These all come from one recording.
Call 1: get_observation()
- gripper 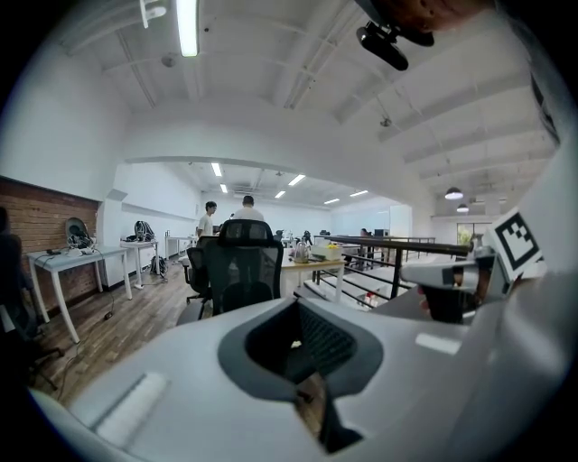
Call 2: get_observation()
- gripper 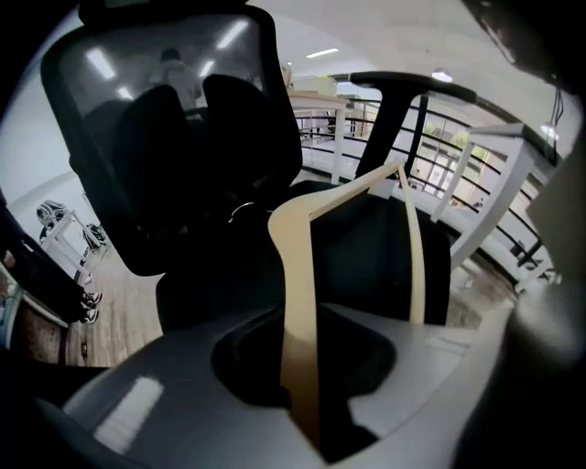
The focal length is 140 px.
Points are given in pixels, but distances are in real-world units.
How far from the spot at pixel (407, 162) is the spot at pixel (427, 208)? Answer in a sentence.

As the crow flies, the spot at pixel (427, 208) to the spot at pixel (407, 162) is 0.41 metres.

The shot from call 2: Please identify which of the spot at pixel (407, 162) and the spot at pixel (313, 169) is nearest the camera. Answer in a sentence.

Between the spot at pixel (407, 162) and the spot at pixel (313, 169), the one that comes first in depth is the spot at pixel (407, 162).

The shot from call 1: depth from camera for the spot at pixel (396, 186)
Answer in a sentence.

The camera is separated from the spot at pixel (396, 186) by 3.55 metres.

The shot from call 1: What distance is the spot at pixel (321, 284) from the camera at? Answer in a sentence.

Relative to the camera, the spot at pixel (321, 284) sits at a depth of 2.38 metres.

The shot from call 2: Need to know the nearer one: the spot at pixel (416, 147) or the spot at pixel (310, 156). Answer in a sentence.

In the comparison between the spot at pixel (416, 147) and the spot at pixel (310, 156), the closer to the camera is the spot at pixel (416, 147).

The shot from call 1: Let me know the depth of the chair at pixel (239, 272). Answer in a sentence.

Along the camera's viewing axis, the chair at pixel (239, 272) is 0.80 metres out.

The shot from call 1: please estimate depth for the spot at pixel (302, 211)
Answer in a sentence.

The camera sees the spot at pixel (302, 211) at a depth of 5.86 metres.

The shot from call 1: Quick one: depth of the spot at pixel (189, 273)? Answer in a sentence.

The camera sees the spot at pixel (189, 273) at a depth of 1.48 metres.

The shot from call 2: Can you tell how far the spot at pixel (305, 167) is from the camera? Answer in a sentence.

From where the picture was taken, the spot at pixel (305, 167) is about 1.56 metres away.

